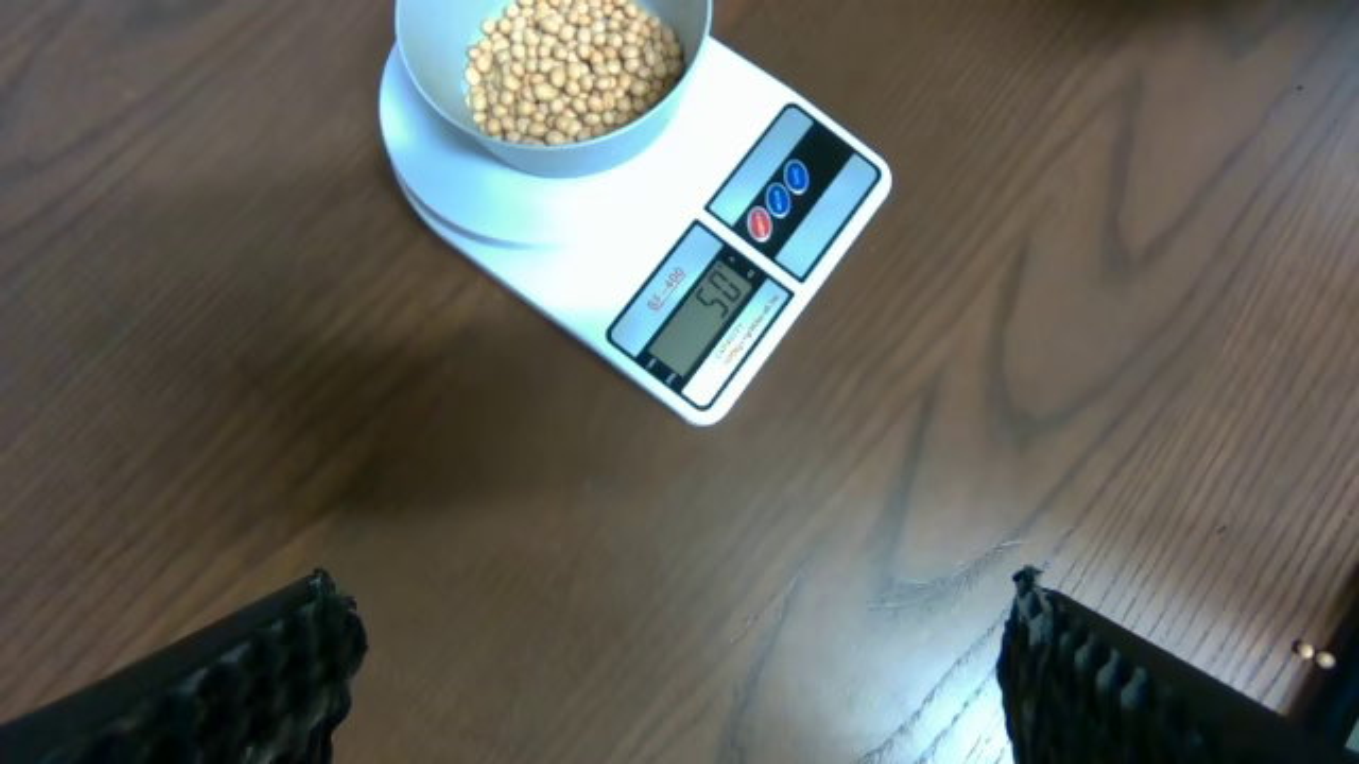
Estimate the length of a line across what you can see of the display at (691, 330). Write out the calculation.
True size ≈ 5.1 cm
Opposite edges: (666, 363), (736, 273)
Size in pixels = √((736 − 666)² + (363 − 273)²) = 114 px
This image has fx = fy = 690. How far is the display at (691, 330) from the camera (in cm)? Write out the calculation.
Depth = focal length × true size / size in pixels = 690 × 5.1 / 114 = 30.9 cm
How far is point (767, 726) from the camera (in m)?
0.286
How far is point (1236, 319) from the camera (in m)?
0.321
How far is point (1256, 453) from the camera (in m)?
0.309
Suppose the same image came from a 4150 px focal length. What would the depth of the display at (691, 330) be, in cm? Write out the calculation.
Depth = focal length × true size / size in pixels = 4150 × 5.1 / 114 = 185.7 cm
